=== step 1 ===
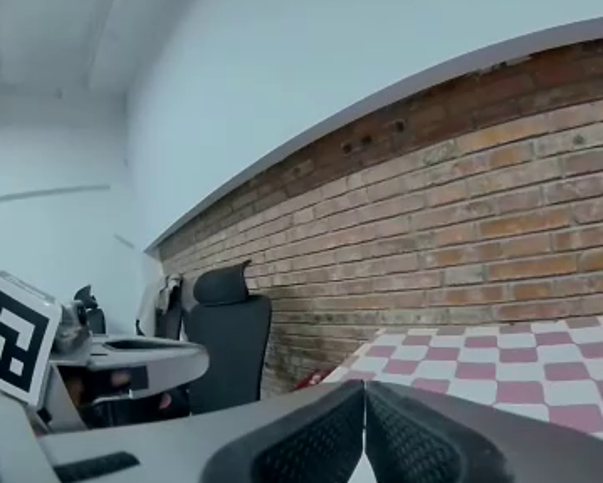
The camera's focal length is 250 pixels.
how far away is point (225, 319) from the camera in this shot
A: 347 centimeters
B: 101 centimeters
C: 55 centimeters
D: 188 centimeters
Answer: B
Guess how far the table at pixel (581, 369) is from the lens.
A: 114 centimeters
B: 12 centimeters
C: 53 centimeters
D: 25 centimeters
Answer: D
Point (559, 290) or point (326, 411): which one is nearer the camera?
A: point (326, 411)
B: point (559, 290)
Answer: A
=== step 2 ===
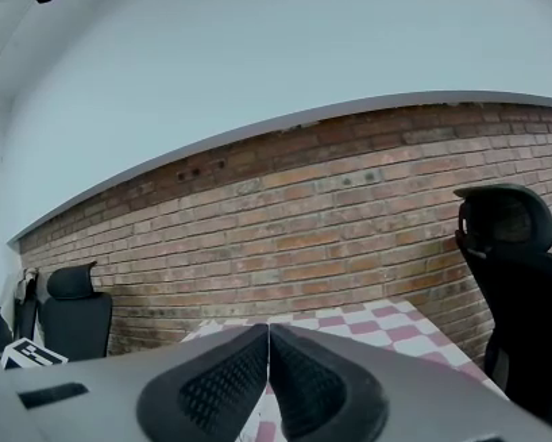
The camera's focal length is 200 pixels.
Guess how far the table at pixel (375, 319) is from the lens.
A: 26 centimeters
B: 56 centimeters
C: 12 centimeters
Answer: B
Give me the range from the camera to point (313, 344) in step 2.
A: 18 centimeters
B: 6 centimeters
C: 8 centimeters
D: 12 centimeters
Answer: C
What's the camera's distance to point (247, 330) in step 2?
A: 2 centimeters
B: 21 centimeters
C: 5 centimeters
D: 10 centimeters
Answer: D
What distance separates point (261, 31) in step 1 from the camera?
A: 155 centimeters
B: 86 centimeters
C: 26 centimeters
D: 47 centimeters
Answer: B
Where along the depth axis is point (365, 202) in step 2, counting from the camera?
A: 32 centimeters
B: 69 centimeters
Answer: B
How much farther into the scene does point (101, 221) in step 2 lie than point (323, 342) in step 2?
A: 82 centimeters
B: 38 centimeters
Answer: A
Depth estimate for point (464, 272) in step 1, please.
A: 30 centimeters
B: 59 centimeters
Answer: B
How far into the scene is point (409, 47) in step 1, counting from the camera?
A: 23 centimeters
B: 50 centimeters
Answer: B
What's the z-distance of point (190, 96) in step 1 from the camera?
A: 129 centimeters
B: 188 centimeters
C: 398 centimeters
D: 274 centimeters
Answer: A
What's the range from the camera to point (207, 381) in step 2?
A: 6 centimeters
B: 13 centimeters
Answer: A
